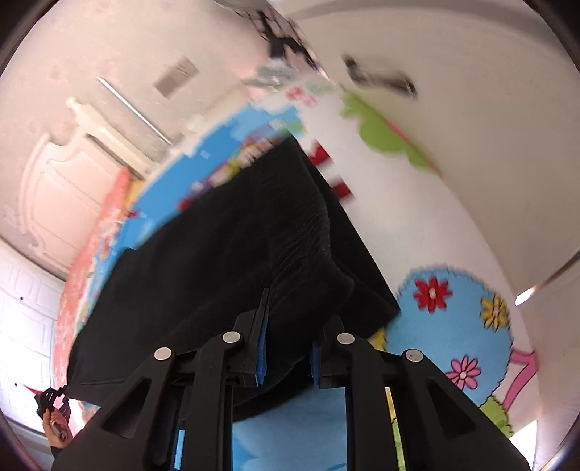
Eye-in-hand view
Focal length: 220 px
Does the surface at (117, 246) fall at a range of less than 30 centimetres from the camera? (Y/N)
N.
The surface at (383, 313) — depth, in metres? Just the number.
0.12
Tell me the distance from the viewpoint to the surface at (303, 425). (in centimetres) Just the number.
11
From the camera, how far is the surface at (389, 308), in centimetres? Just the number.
12
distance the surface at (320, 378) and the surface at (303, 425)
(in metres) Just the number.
0.09
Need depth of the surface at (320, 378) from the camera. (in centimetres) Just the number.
6
